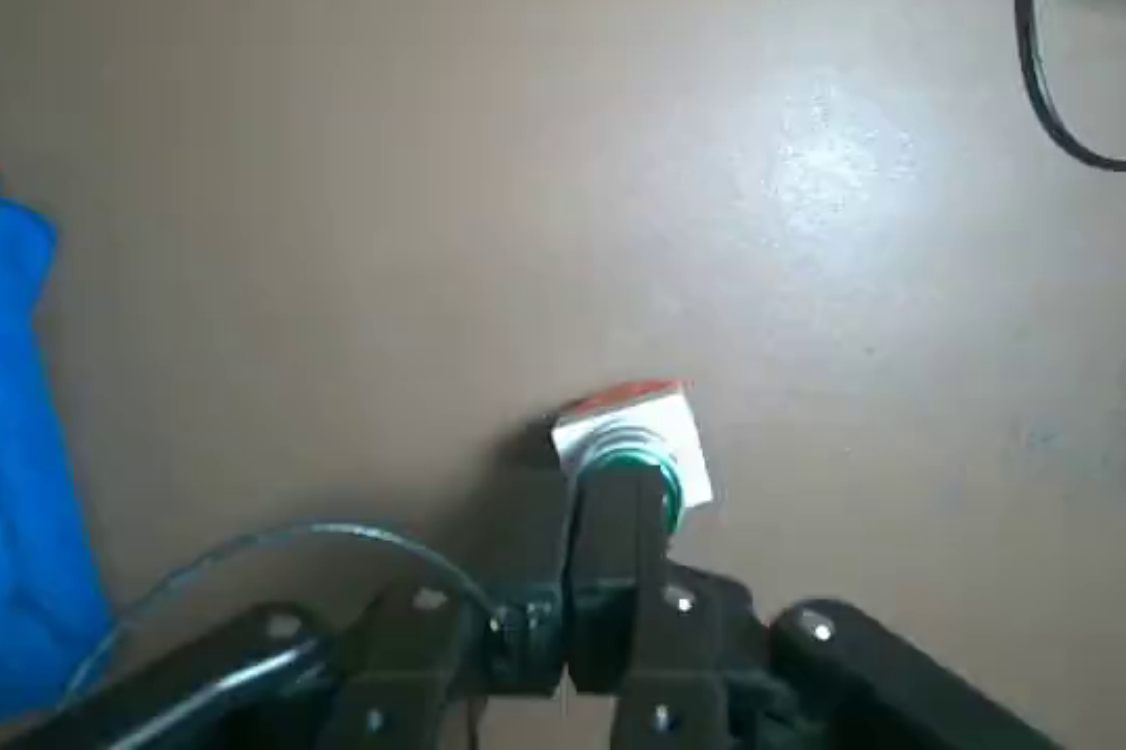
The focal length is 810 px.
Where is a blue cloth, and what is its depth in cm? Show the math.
Position in the image: (32, 612)
Opposite edges: (32, 212), (32, 707)
Span in the image = 707 - 212 = 495 px
Physical span ≈ 15.3 cm
Distance = focal length · physical span / span in the image = 810 · 15.3 / 495 = 25.0 cm
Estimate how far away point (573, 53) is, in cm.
25.6
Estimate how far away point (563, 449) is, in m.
0.213
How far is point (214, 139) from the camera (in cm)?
25.8
